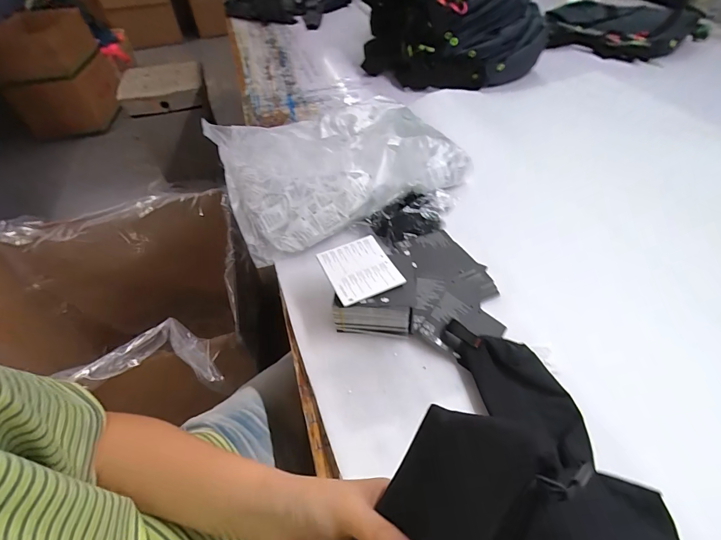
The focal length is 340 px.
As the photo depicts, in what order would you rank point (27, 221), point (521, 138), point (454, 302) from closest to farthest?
point (454, 302) → point (27, 221) → point (521, 138)

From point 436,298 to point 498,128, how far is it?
0.961 metres

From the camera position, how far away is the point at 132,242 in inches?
36.19

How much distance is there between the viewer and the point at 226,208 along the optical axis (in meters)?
0.934

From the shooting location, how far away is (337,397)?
0.424 meters

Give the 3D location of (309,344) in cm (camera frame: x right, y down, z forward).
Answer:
(-7.0, 10.4, 47.4)

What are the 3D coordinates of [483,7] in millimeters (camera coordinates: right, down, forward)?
(379, -810, 1054)

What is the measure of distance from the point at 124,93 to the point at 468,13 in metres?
1.789

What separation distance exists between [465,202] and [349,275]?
1140 mm

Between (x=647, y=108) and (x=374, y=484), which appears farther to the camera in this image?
(x=647, y=108)

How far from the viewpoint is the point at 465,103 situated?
1072 mm

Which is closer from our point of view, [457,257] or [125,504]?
[125,504]

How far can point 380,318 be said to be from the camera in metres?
0.449

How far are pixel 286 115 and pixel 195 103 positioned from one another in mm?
1306

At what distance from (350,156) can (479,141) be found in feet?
2.554

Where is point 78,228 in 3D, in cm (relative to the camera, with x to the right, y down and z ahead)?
(-72.3, -10.7, 87.7)

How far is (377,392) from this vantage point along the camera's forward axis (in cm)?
42.6

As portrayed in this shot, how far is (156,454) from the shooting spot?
300 millimetres

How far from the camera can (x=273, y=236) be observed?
0.564 metres

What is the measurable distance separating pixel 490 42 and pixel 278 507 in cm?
126.5

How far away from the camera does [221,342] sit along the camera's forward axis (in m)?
0.668

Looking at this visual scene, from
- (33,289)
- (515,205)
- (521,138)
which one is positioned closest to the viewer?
(33,289)

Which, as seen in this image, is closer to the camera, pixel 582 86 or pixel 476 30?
pixel 476 30
